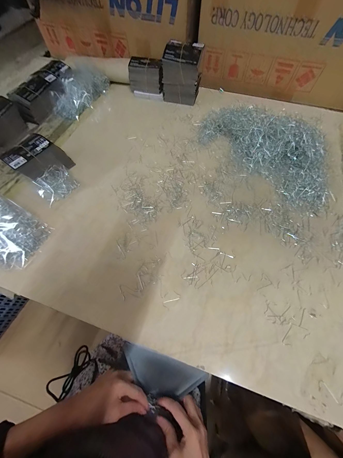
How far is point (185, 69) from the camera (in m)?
0.55
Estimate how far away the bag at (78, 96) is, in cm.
62.8
